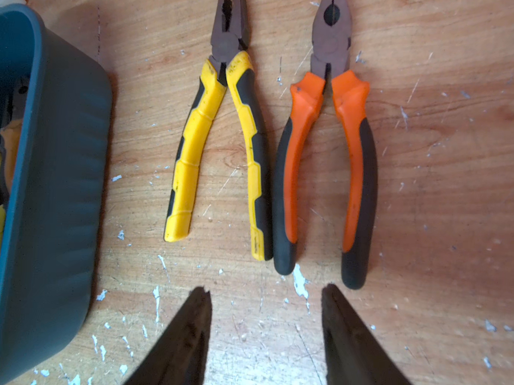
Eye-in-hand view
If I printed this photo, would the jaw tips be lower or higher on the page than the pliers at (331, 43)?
In the photo, the jaw tips appear lower than the pliers at (331, 43).
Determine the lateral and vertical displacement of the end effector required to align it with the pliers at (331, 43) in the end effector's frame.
You'd move 3.8 cm right and 7.8 cm up.
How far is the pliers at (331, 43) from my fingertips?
It's 13.0 cm.
